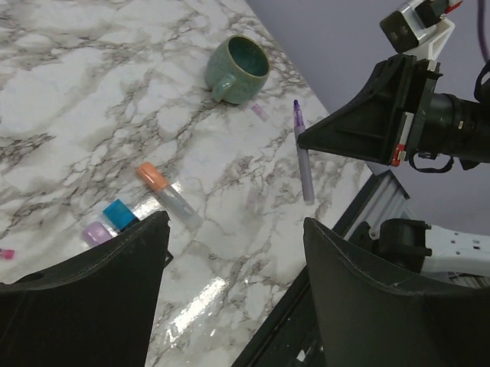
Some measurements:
Query: The light purple cap near 96,235 sits on which side of the fingers, left or right?
Result: Looks like left.
Query: What is the forward (approach-axis) distance from the jaw tips to the orange cap near 147,171? Report lengths in cm.
Result: Still 19.8 cm.
Query: Please report the distance between the lens and the light purple cap near 96,235. Report lengths in cm.
Result: Estimated at 35.0 cm.
Query: The marker near 172,200 sideways from the fingers: how far? Report lengths in cm.
Result: About 9.8 cm left, I think.
